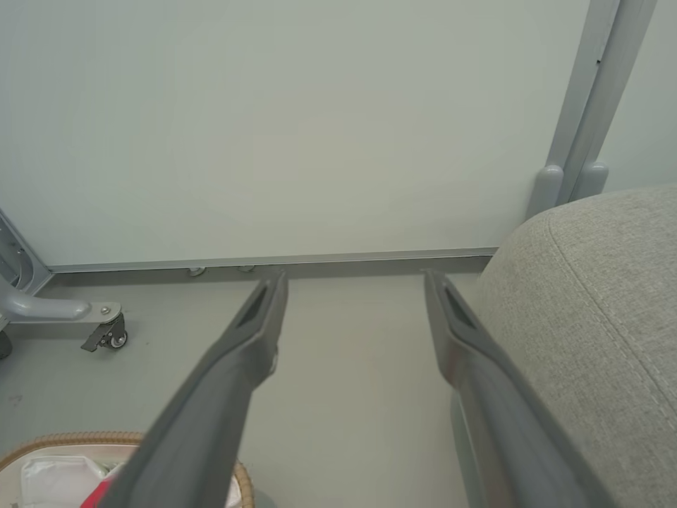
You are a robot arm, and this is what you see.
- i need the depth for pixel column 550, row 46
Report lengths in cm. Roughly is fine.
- 42 centimeters
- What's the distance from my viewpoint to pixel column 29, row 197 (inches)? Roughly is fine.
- 23 inches
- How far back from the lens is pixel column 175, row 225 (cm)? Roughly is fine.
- 62 centimeters
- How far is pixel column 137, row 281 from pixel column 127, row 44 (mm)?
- 495 millimeters
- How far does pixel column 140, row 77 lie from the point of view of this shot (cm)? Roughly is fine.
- 46 centimeters
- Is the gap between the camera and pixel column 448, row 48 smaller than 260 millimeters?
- no
